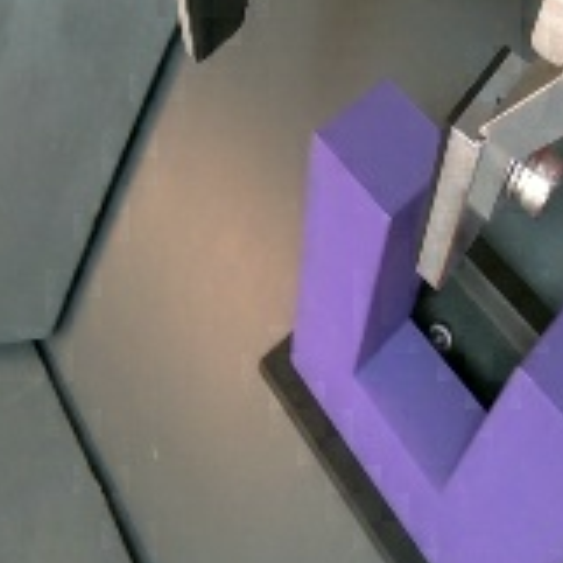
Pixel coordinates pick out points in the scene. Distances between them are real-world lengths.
Prompt: how far is it the spot at pixel x=106, y=536 to the spot at pixel x=298, y=508
Response: 5.2 inches

Prompt: What's the range from the camera to the spot at pixel x=215, y=428?
Response: 11.7 inches

Prompt: What distance separates the spot at pixel x=557, y=424 from the camera?
Response: 4.7 inches

Prompt: What's the camera depth reading for the spot at pixel x=438, y=550?
Response: 7.4 inches

Prompt: Judge whether the spot at pixel x=257, y=43 lies more than 7 inches away from the camera. Yes or no?
Response: Yes

Prompt: If I'm looking through this camera, how far away is the spot at pixel x=106, y=536?
Response: 13.0 inches

Prompt: Report the depth value at the spot at pixel x=333, y=75.
Response: 9.9 inches

